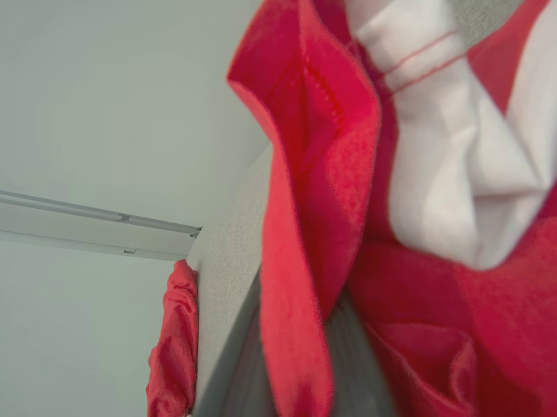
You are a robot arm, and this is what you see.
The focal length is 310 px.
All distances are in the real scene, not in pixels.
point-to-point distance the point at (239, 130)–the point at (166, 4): 292 millimeters
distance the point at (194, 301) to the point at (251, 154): 437 millimeters
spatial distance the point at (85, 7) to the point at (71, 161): 428 millimeters
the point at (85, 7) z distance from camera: 468 millimeters
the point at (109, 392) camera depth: 853 millimeters
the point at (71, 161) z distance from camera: 779 millimeters
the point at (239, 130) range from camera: 719 millimeters
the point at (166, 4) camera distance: 474 millimeters
